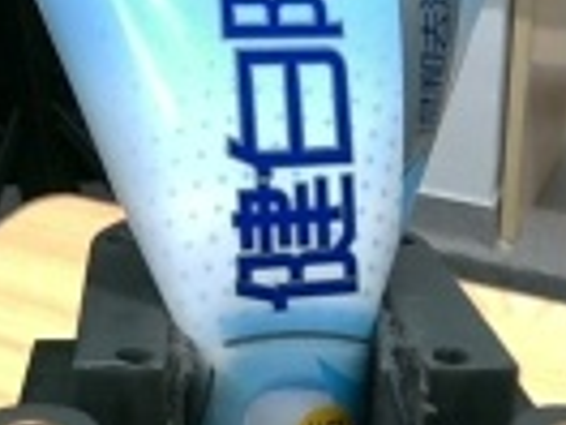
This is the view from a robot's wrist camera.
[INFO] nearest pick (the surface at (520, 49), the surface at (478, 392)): The surface at (478, 392)
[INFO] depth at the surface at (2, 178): 150 cm
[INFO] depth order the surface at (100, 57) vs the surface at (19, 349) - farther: The surface at (19, 349)
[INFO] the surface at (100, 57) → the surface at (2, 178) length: 149 cm
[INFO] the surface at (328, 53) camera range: 8 cm
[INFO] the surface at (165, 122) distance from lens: 8 cm
